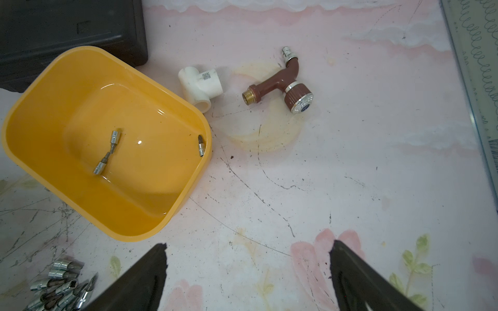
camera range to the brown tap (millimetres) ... 252
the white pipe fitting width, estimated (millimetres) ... 56
